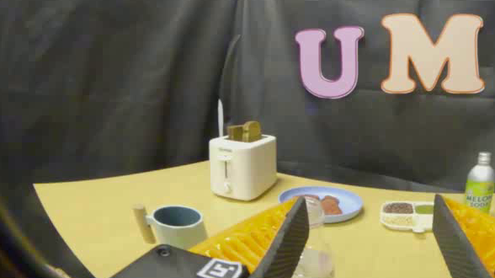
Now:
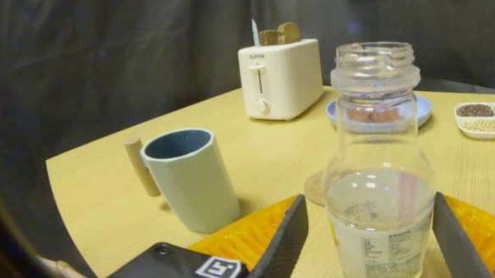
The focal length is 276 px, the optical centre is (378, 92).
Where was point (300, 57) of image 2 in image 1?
[260, 154]
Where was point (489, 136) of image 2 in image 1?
[404, 229]
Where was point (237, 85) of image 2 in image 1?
[203, 161]
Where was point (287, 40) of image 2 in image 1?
[250, 137]
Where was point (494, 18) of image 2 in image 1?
[429, 125]
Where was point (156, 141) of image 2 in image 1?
[158, 211]
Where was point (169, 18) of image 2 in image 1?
[149, 85]
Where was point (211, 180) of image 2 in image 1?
hidden
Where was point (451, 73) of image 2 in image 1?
[391, 170]
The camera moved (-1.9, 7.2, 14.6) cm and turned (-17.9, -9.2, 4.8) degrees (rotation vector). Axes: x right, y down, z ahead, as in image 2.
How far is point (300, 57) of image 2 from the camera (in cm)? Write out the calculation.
In image 1: (260, 154)
Lens distortion: too large to triangulate
Depth by eye ≈ 56.3 cm
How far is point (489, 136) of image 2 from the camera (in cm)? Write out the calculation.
In image 1: (404, 229)
Lens distortion: too large to triangulate
Depth by eye ≈ 41.4 cm
